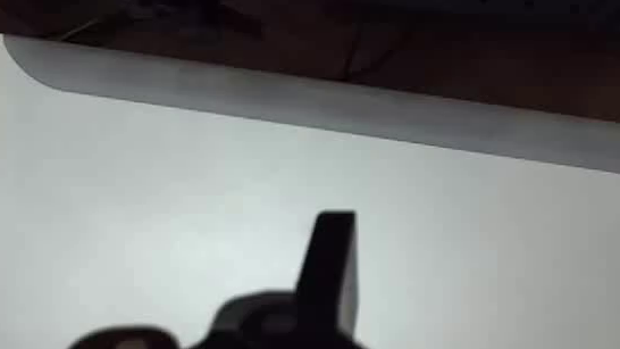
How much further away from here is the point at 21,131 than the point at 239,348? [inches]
21.6 inches
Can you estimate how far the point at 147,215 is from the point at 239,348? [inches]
21.4 inches
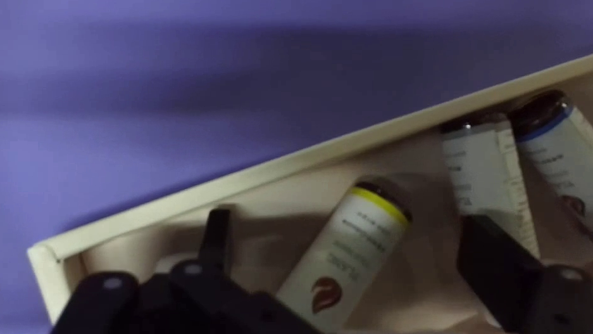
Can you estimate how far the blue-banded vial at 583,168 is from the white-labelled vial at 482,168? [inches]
1.8 inches
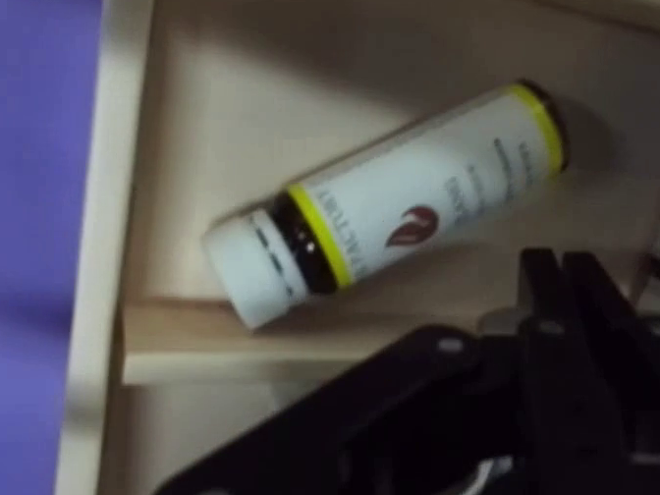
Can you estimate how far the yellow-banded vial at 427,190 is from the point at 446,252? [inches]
1.2 inches
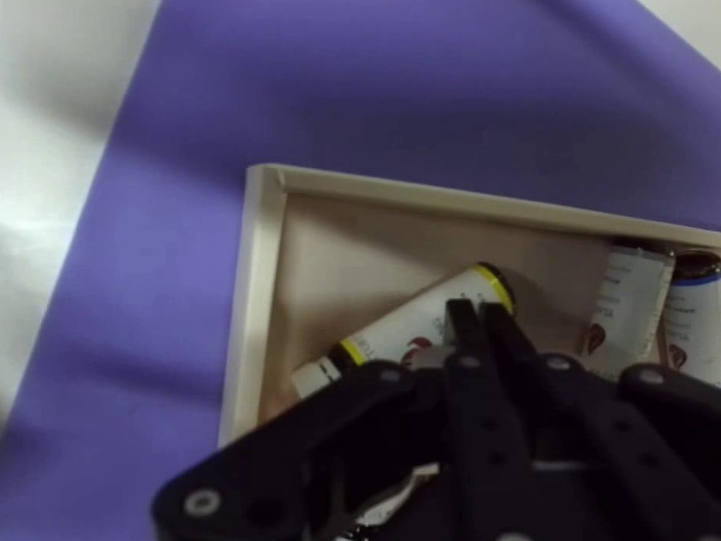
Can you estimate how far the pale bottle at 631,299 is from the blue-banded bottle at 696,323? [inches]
1.6 inches
